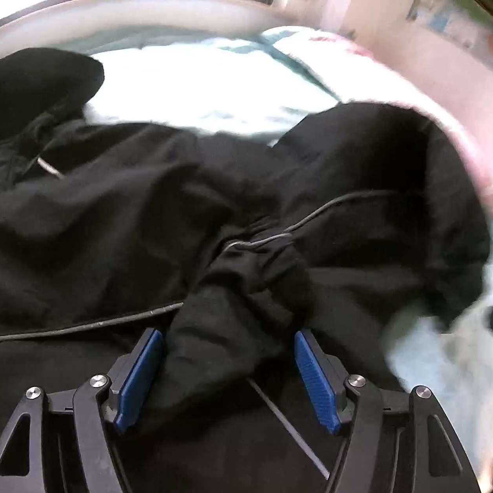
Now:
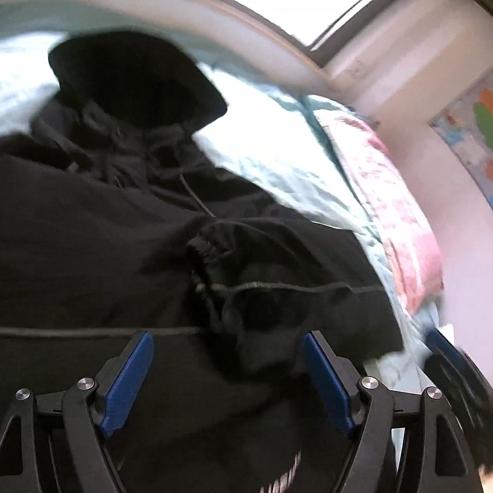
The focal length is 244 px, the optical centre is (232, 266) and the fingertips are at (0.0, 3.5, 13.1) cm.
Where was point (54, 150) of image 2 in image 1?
out of view
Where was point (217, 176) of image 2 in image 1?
[77, 138]
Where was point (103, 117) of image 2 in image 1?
out of view
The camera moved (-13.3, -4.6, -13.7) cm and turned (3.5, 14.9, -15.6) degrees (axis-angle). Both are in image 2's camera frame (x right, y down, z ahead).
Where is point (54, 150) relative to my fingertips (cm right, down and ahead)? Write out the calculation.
Same point in image 1: out of view, so can't triangulate
Estimated depth ≈ 16.3 cm
Right of the camera ≈ -16.8 cm
Down from the camera ≈ -10.9 cm
From the fingertips = (right, down, depth) - fingertips = (-16.8, -10.9, 16.3) - (0.0, 3.5, 13.1) = (-16.8, -14.4, 3.2) cm
Would closing now pinch that exact spot? no
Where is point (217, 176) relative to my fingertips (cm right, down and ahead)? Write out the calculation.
Same point in image 1: (77, 138)
Lens distortion: too large to triangulate
Estimated depth ≈ 28.9 cm
Right of the camera ≈ -2.0 cm
Down from the camera ≈ -11.2 cm
From the fingertips = (right, down, depth) - fingertips = (-2.0, -11.2, 28.9) - (0.0, 3.5, 13.1) = (-2.0, -14.7, 15.8) cm
Would closing now pinch that exact spot? no
